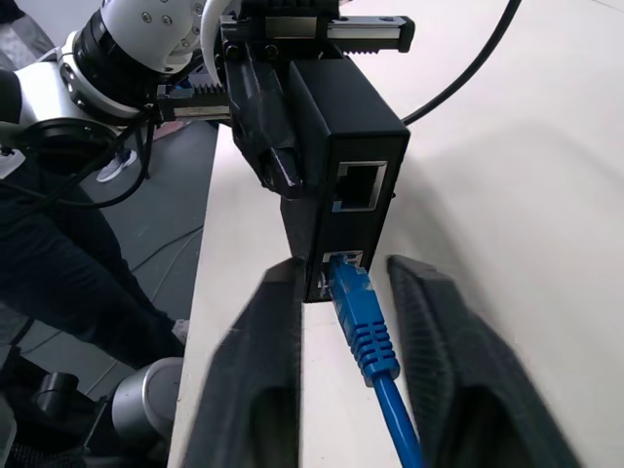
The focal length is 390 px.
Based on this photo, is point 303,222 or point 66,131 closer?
point 303,222

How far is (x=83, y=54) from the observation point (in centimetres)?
22.8

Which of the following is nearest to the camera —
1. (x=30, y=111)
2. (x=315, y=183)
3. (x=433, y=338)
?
(x=433, y=338)

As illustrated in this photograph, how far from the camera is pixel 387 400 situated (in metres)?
0.089

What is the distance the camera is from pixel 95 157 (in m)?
0.268

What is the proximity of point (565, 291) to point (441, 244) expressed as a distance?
6.9 centimetres

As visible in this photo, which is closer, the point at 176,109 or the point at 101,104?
the point at 176,109

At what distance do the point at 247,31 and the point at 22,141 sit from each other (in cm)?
20.1

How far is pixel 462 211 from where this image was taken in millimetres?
244

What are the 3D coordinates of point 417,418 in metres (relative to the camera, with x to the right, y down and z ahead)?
(0.021, 0.034, 0.071)

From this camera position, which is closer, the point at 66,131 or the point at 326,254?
the point at 326,254

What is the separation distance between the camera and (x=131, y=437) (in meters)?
0.364

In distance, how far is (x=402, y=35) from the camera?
0.507 feet

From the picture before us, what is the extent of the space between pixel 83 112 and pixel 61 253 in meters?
0.724

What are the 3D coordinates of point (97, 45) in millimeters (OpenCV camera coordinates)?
(-123, -111, 223)

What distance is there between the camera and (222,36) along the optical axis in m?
0.127

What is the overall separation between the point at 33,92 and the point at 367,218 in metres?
0.245

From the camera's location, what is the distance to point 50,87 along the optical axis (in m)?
0.243

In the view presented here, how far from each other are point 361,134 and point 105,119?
22.5 centimetres

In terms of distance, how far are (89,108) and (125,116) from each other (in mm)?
22

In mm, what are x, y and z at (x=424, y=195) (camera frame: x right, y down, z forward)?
(81, -26, 265)

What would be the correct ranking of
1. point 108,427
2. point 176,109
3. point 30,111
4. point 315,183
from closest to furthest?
point 315,183, point 176,109, point 30,111, point 108,427

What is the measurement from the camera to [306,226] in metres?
0.118
